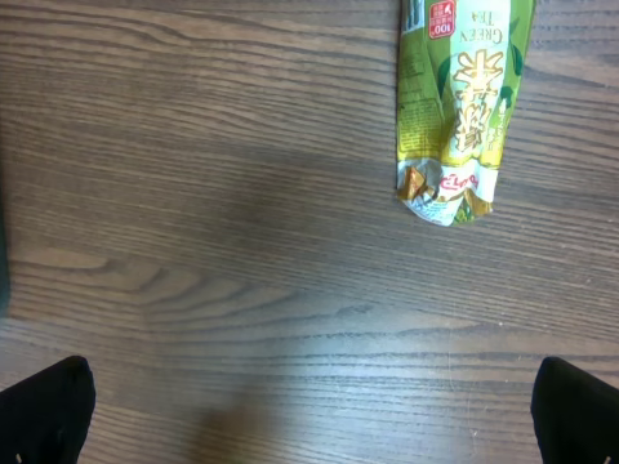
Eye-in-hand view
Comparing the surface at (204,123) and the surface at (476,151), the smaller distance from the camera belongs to the surface at (476,151).
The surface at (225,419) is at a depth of 31.5 centimetres.
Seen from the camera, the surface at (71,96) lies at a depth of 27.1 centimetres.
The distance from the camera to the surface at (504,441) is 28.7 centimetres.
